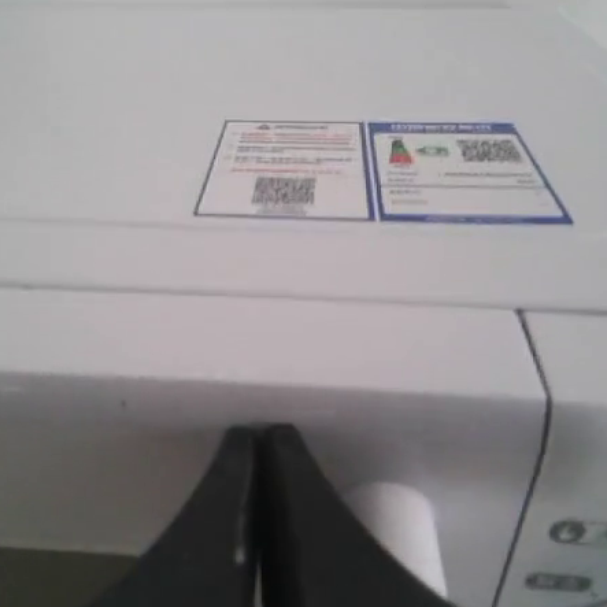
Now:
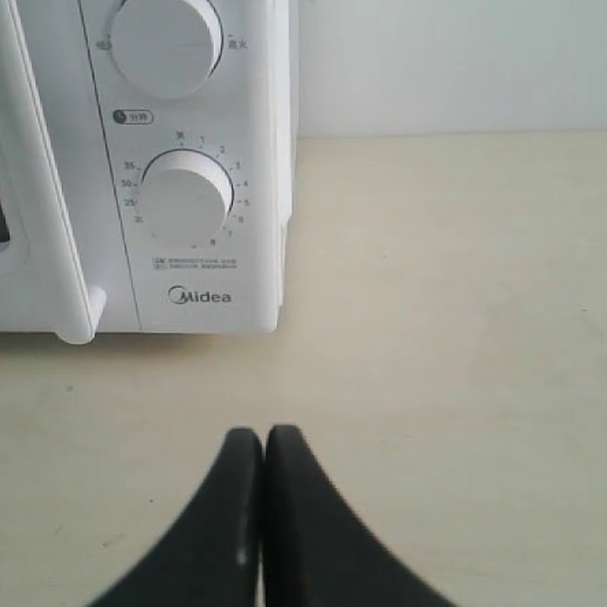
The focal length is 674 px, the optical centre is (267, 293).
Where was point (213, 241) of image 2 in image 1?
out of view
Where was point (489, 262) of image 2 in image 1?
out of view
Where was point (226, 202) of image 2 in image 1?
out of view
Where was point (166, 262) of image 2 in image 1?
out of view
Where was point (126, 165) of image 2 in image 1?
out of view
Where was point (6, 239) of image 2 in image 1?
out of view
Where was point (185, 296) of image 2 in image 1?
out of view
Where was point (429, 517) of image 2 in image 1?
out of view
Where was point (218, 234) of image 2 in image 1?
out of view
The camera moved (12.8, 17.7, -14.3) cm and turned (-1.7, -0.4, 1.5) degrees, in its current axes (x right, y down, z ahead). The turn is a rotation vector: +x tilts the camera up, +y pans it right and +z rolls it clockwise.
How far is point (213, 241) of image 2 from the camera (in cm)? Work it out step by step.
Match in image 1: out of view, so can't triangulate
Estimated depth ≈ 35.2 cm
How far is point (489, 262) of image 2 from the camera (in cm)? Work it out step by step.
Match in image 1: out of view, so can't triangulate
Estimated depth ≈ 47.3 cm
